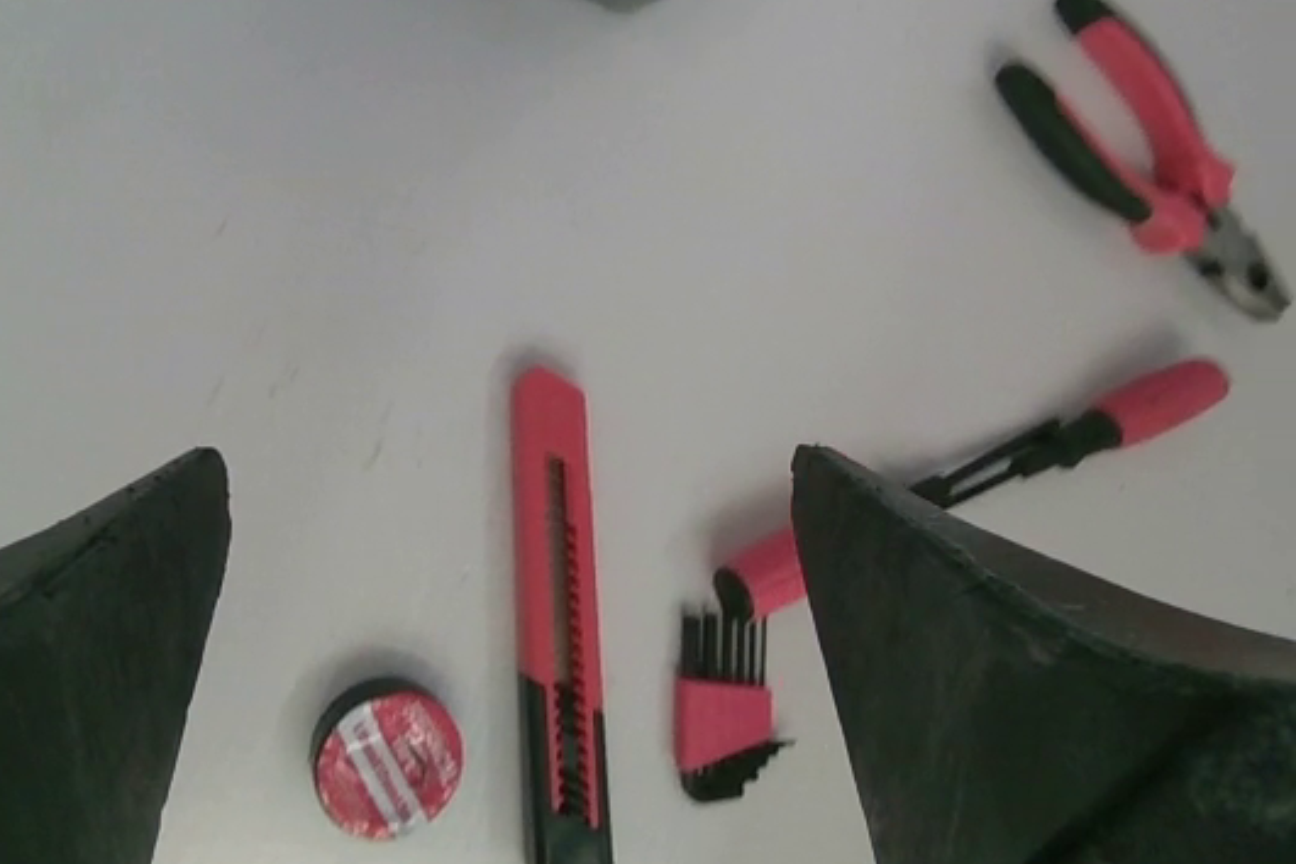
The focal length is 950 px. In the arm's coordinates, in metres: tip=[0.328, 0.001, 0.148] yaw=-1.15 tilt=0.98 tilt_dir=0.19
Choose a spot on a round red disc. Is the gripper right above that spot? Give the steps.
Round red disc: pixel (386, 743)
Where the gripper would land: (368, 448)
Gap right in the picture ≈ 0.004 m
Gap up in the picture ≈ -0.083 m
Picture right, in the arm's axes = (cos(yaw), sin(yaw)) = (cos(-1.15), sin(-1.15)) = (0.408, -0.913)
Picture up, in the arm's axes = (-sin(yaw), cos(yaw)) = (0.913, 0.408)
Move = gap right × picture right + gap up × picture up = 0.004 × (0.408, -0.913) + (-0.083) × (0.913, 0.408) = (-0.074, -0.038) m
Goal = tip + move = (0.328, 0.001) + (-0.074, -0.038) = (0.254, -0.037) m
Distance to move = √((-0.074)² + (-0.038)²) = 0.083 m
Lined up (within 0.02 m)? 0.083 ≥ 0.02, so no
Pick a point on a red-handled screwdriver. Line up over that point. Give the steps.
Red-handled screwdriver: pixel (762, 579)
Where the gripper would land: (368, 448)
Gap right in the picture ≈ 0.119 m
Gap up in the picture ≈ -0.042 m
Picture right, in the arm's axes = (cos(yaw), sin(yaw)) = (cos(-1.15), sin(-1.15)) = (0.408, -0.913)
Picture up, in the arm's axes = (-sin(yaw), cos(yaw)) = (0.913, 0.408)
Move = gap right × picture right + gap up × picture up = 0.119 × (0.408, -0.913) + (-0.042) × (0.913, 0.408) = (0.010, -0.126) m
Goal = tip + move = (0.328, 0.001) + (0.010, -0.126) = (0.338, -0.125) m
Distance to move = √(0.010² + (-0.126)²) = 0.126 m
Lined up before the move (within 0.02 m)? 0.126 ≥ 0.02, so no
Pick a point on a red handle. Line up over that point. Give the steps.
Red handle: pixel (1180, 391)
Where the gripper would land: (368, 448)
Gap right in the picture ≈ 0.303 m
Gap up in the picture ≈ 0.014 m
Picture right, in the arm's axes = (cos(yaw), sin(yaw)) = (cos(-1.15), sin(-1.15)) = (0.408, -0.913)
Picture up, in the arm's axes = (-sin(yaw), cos(yaw)) = (0.913, 0.408)
Move = gap right × picture right + gap up × picture up = 0.303 × (0.408, -0.913) + 0.014 × (0.913, 0.408) = (0.136, -0.271) m
Goal = tip + move = (0.328, 0.001) + (0.136, -0.271) = (0.464, -0.270) m
Distance to move = √(0.136² + (-0.271)²) = 0.303 m
Lined up before the move (within 0.02 m)? 0.303 ≥ 0.02, so no
